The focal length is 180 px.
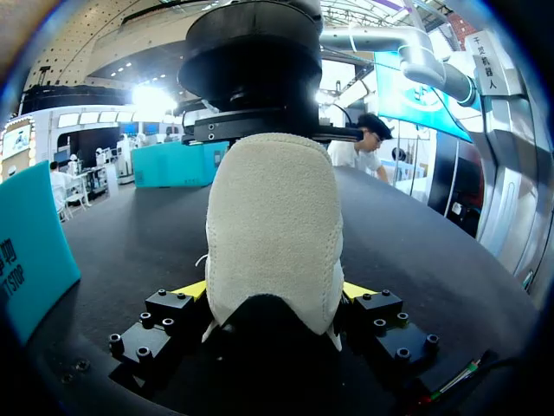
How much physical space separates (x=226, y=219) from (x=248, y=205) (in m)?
0.010

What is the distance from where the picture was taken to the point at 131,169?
163.38 inches

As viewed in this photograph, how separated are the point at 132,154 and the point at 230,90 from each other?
61.6cm

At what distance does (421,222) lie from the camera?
0.965ft

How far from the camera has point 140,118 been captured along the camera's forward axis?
4.192 meters

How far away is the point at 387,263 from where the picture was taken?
0.598 feet

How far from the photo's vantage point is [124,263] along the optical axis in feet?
0.520

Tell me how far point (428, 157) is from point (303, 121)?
317.8cm

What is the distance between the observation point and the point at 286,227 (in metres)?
0.066

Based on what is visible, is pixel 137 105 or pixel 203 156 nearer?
pixel 203 156

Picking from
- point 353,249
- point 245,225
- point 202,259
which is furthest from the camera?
point 353,249

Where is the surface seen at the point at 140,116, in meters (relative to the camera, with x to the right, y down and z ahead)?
(-4.427, -3.137, 4.174)

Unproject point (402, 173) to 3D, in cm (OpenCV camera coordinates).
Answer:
(180.6, -54.5, 210.2)

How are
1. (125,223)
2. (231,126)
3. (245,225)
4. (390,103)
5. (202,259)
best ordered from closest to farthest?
(245,225) < (231,126) < (202,259) < (125,223) < (390,103)

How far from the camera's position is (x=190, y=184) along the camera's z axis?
0.493 meters

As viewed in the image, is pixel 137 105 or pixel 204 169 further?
pixel 137 105

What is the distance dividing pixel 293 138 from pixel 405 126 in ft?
13.324

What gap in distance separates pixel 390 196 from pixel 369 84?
5586 millimetres

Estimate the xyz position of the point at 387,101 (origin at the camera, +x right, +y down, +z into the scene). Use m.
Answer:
(0.897, -0.885, 1.069)

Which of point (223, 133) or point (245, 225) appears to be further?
point (223, 133)

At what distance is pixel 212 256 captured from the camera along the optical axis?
7.1 cm

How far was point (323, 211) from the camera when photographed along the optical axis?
2.68 inches
